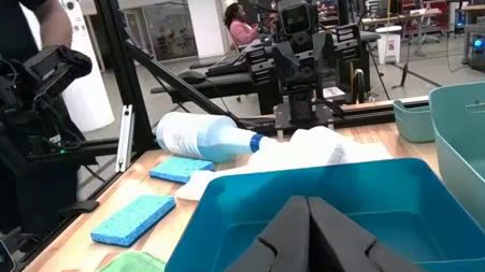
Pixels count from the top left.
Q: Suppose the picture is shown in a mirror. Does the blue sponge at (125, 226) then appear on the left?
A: no
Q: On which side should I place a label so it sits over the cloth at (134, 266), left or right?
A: left
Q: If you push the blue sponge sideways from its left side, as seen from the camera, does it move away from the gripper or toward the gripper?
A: toward the gripper
